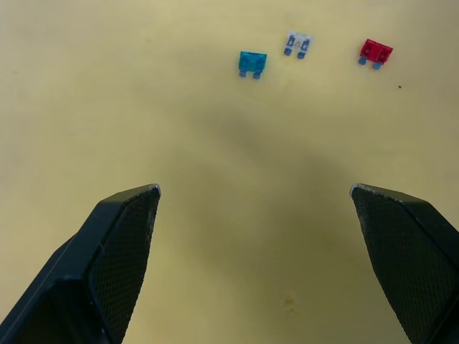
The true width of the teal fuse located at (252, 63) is 0.7 inches.
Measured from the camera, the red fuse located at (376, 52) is 7.3 inches away.
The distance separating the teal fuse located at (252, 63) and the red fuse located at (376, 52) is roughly 3.3 inches.
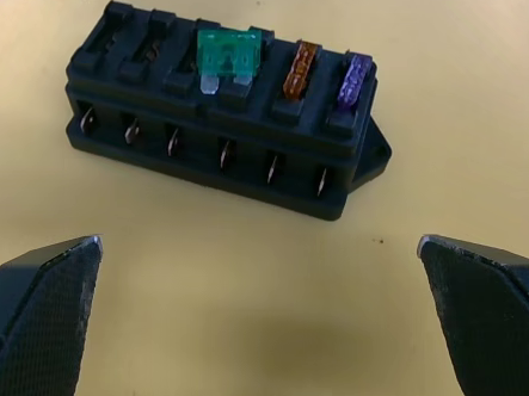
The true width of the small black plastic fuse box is 1.9 inches.
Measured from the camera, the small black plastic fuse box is 5.4 inches away.
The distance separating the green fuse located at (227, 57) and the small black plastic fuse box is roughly 0.8 inches.
